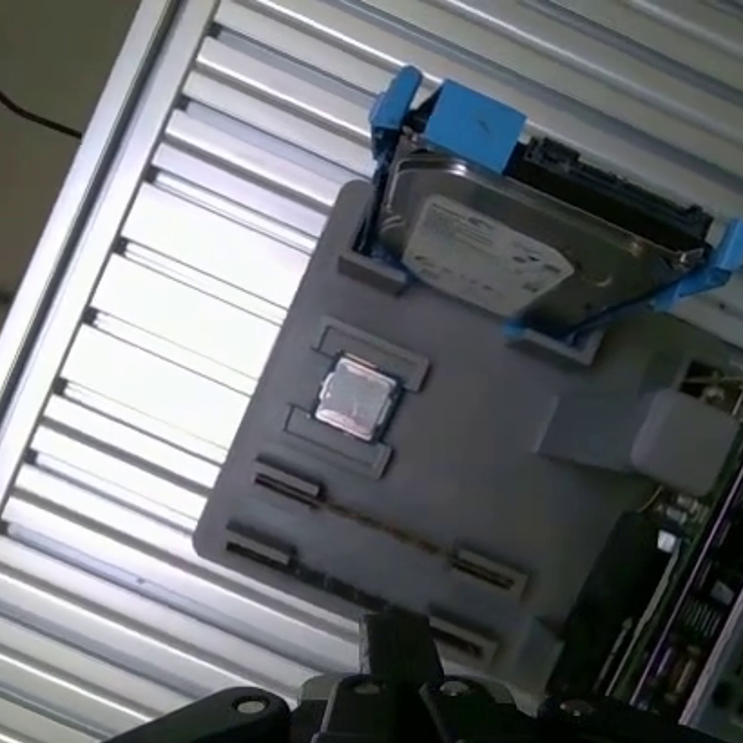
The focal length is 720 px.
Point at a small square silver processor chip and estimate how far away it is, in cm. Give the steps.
Location: (356, 397)
Endpoints: (323, 382), (389, 415)
Apparent size = √((389 - 323)² + (415 - 382)²) = 74 px
True size ≈ 3.6 cm
Depth = focal length · true size / apparent size = 720 · 3.6 / 74 = 35.0 cm
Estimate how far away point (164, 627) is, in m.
0.374
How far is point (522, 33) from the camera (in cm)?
35.9
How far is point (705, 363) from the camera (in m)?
0.322
